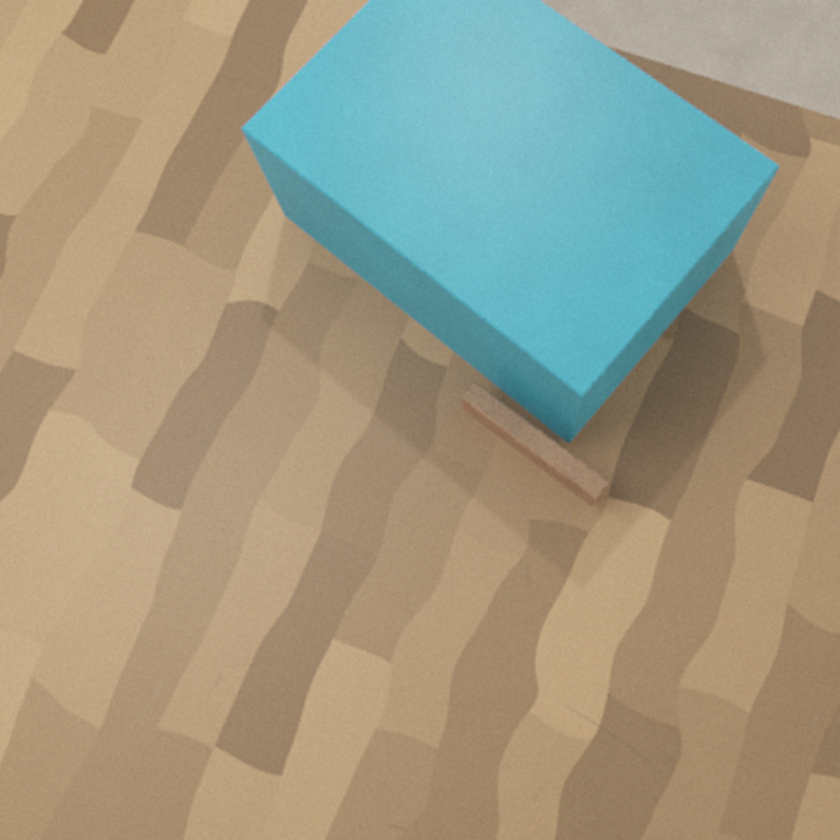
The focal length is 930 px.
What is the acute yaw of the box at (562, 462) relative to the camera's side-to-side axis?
Approximately 39°.
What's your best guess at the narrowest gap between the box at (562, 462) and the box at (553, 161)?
Approximately 0.008 m.
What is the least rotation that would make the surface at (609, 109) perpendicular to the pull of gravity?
Approximately 0°.
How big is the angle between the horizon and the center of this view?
Approximately 75°.
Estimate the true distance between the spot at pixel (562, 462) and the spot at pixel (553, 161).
Approximately 0.137 m.
